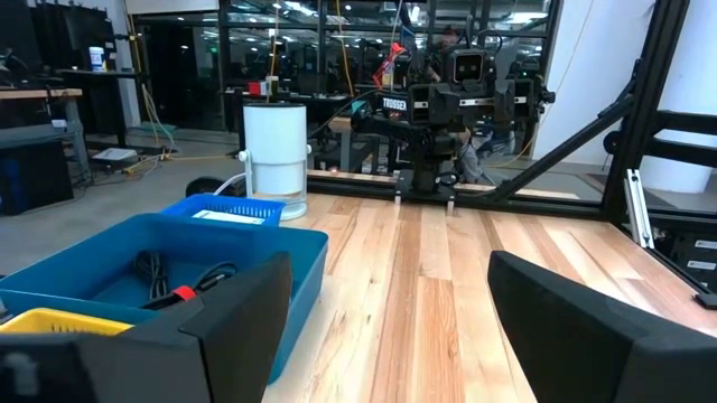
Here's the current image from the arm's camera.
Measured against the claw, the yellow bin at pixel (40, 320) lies left.
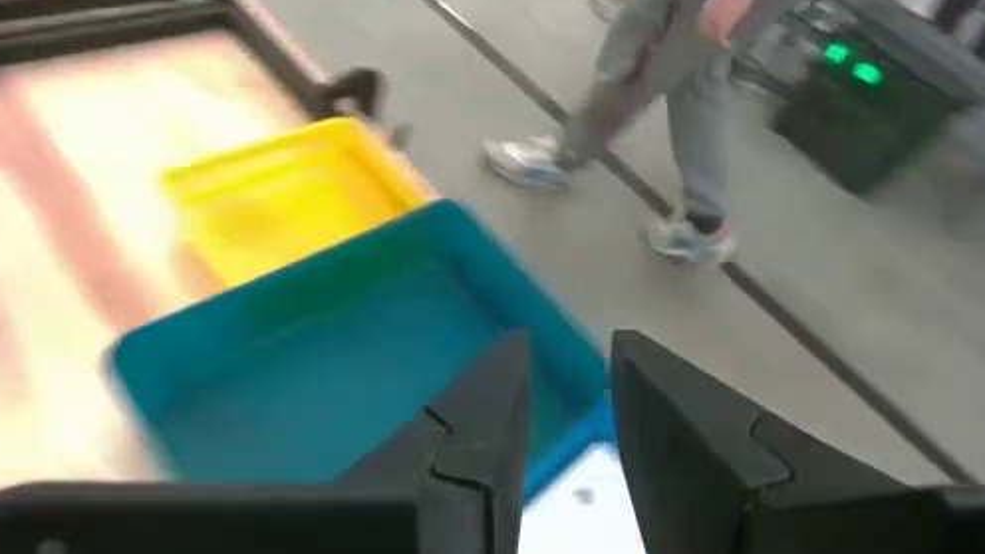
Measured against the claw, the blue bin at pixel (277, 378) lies left.
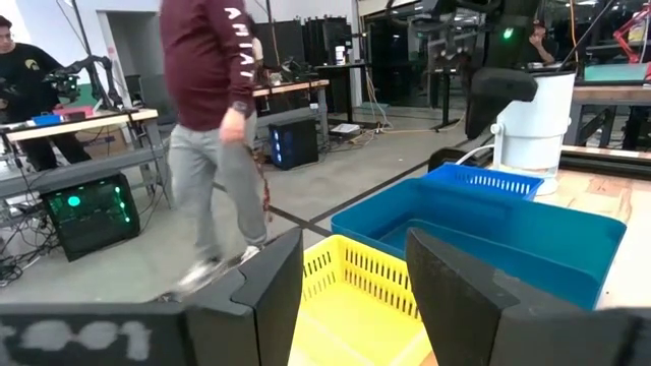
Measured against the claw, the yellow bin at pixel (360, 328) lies right.
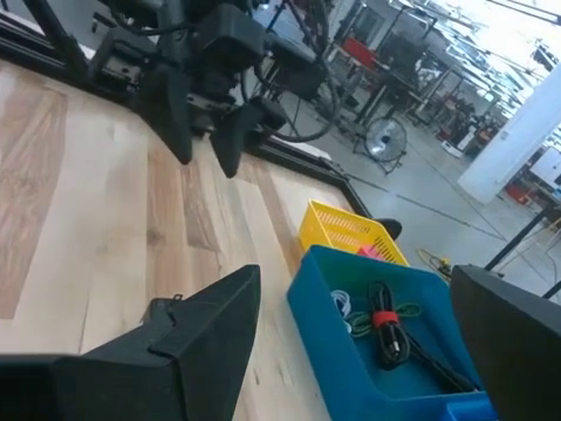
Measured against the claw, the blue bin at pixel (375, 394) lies right.
